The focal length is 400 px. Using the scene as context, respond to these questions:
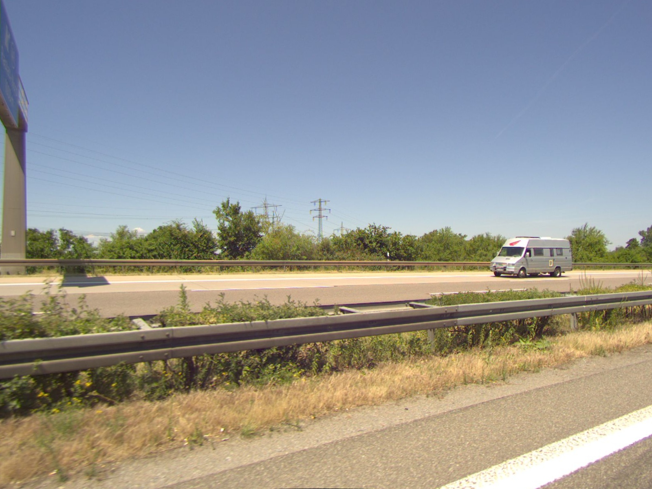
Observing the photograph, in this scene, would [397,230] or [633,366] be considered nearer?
[633,366]

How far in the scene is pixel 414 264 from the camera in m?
33.7

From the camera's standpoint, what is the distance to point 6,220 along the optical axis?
18.4 m

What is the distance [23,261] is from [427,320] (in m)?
19.5

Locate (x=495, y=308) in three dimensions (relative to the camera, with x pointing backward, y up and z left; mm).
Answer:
(-6447, -989, -2723)

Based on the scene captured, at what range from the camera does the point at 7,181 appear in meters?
18.5

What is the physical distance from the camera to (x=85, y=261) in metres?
19.2

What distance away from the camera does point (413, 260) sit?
30011mm

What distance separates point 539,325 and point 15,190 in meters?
21.9

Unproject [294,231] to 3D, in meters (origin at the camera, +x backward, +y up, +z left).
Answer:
(-28.41, 0.88, 2.28)

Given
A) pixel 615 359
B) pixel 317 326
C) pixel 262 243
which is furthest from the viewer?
pixel 262 243

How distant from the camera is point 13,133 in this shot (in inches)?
734

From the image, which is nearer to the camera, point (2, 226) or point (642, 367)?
point (642, 367)

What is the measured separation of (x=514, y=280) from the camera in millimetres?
21142

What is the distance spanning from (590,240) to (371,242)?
34.1 metres

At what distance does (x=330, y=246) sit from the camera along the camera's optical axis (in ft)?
97.7

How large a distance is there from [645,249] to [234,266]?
57488 mm

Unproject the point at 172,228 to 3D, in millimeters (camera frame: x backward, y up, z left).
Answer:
(-24370, 911, 9312)

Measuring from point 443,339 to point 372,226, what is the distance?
91.0ft

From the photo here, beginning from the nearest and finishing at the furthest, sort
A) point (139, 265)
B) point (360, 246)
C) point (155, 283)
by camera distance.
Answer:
point (155, 283)
point (139, 265)
point (360, 246)

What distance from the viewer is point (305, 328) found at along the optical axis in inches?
182

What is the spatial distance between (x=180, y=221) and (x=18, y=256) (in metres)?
8.80

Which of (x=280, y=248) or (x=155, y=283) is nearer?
(x=155, y=283)
